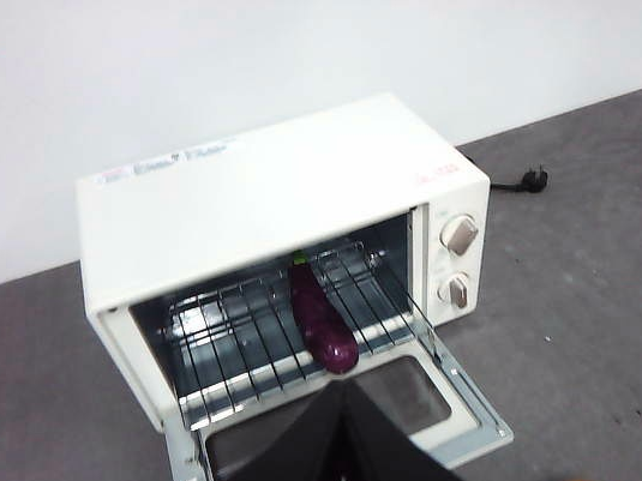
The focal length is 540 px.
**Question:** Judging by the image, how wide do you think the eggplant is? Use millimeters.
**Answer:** 42 millimetres

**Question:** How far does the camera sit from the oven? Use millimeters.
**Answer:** 503 millimetres

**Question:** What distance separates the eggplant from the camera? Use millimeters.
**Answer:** 496 millimetres

